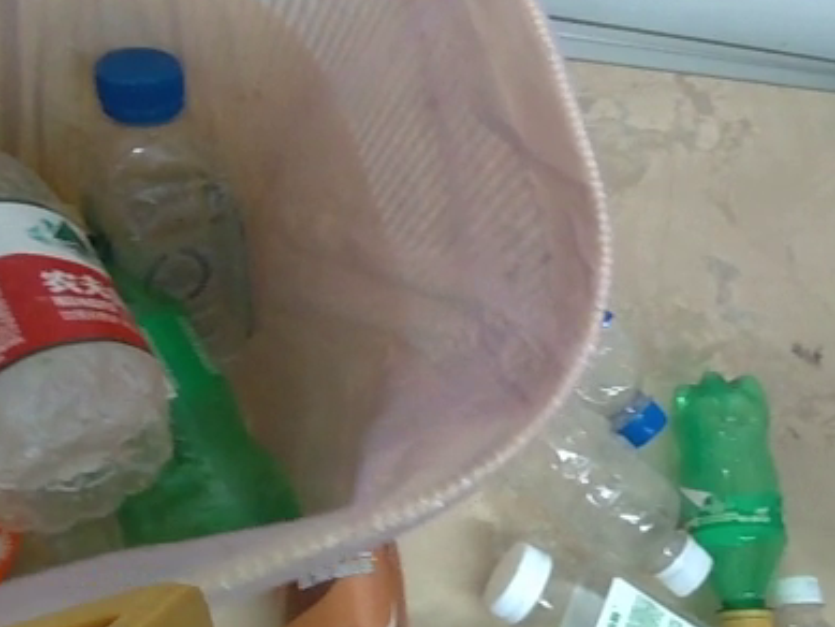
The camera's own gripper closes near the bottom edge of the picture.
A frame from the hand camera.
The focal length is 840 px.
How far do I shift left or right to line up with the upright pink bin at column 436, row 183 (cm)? left 3.2cm
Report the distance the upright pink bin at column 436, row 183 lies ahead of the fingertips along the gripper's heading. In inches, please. 7.0in
